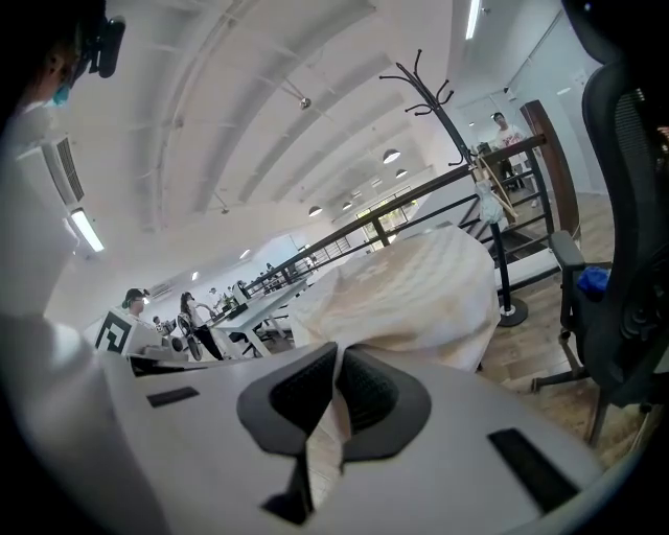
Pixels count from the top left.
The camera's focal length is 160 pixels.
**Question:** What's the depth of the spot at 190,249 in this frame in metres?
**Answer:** 3.3 metres

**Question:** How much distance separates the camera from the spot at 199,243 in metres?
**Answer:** 3.5 metres

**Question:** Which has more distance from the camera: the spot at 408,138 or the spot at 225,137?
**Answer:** The spot at 408,138

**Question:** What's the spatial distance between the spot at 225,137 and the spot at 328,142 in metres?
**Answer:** 2.7 metres

